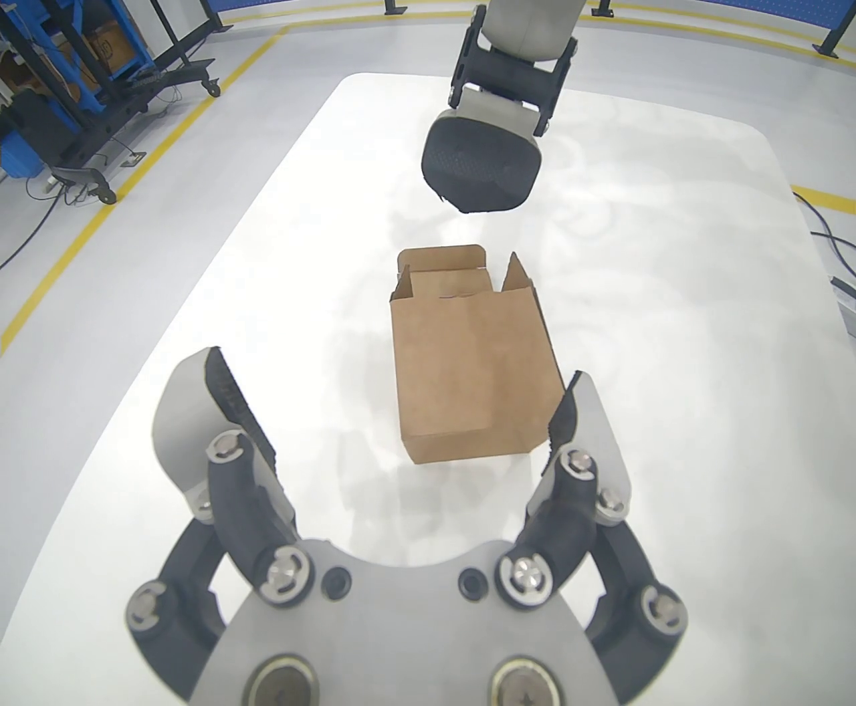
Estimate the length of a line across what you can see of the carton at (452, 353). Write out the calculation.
True size ~ 8.2 cm
Edge pixels: (395, 358), (551, 345)
Apparent size = sqrt((551 - 395)**2 + (358 - 345)**2) = 157 px
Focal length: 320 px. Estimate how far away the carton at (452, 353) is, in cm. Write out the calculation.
Depth = focal length * true size / apparent size = 320 * 8.2 / 157 = 16.7 cm
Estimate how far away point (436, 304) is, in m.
0.179
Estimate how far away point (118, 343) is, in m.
1.069
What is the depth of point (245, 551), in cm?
6.2
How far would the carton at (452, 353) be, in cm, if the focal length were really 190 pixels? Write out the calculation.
Depth = focal length * true size / apparent size = 190 * 8.2 / 157 = 9.9 cm
